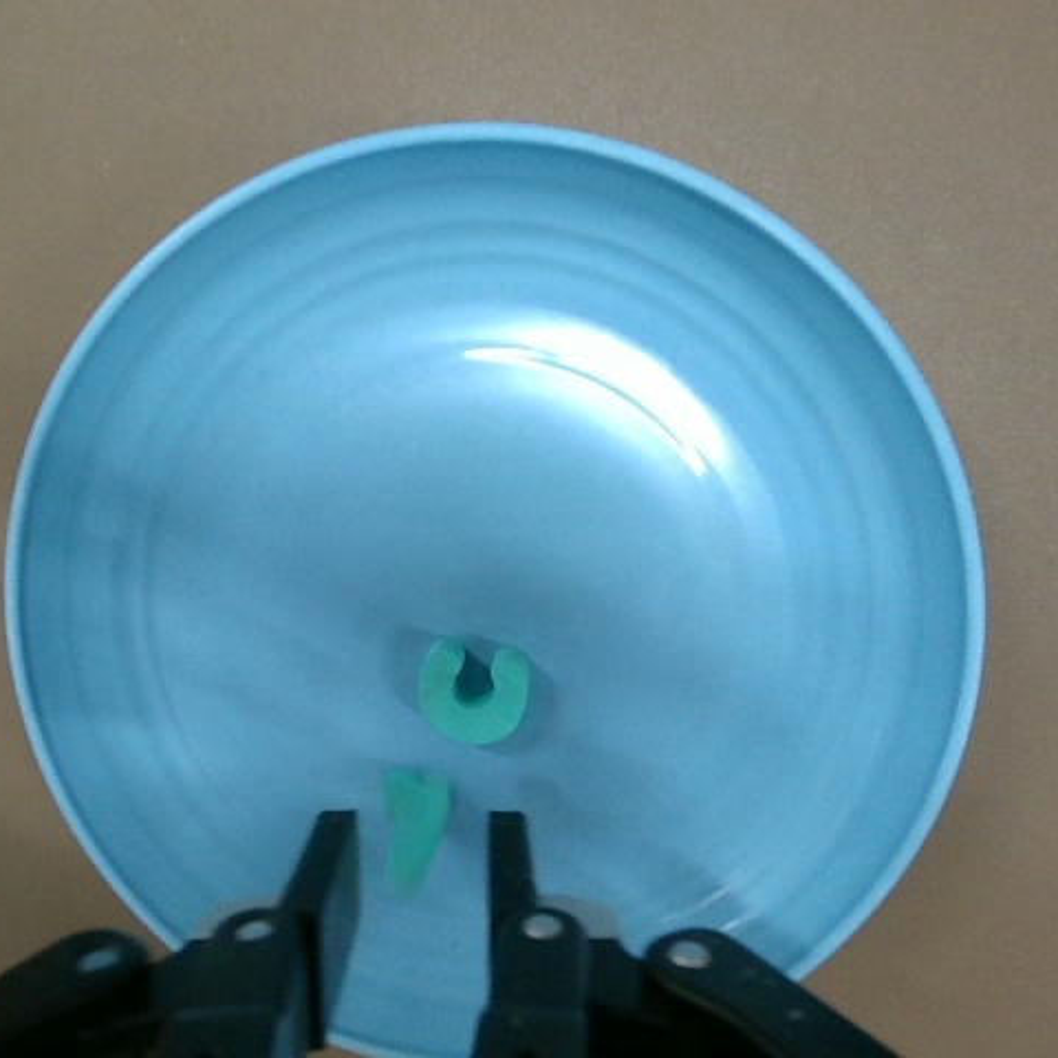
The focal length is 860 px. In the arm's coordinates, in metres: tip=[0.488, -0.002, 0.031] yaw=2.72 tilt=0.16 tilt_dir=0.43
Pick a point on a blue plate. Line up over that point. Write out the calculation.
Blue plate: at (486, 397)
Where the gripper would land: (444, 773)
Error right in the image ≈ 0.011 m
Error up in the image ≈ 0.086 m
Image right, in the arm's axes = (cos(yaw), sin(yaw)) = (cos(2.72), sin(2.72)) = (-0.912, 0.409)
Image up, in the arm's axes = (-sin(yaw), cos(yaw)) = (-0.409, -0.912)
Move = error right × image right + error up × image up = 0.011 × (-0.912, 0.409) + 0.086 × (-0.409, -0.912) = (-0.045, -0.074) m
New position = tip + move = (0.488, -0.002) + (-0.045, -0.074) = (0.443, -0.076) m
Length of the move = √((-0.045)² + (-0.074)²) = 0.087 m
Lined up before the move (within 0.02 m)? 0.087 ≥ 0.02, so no
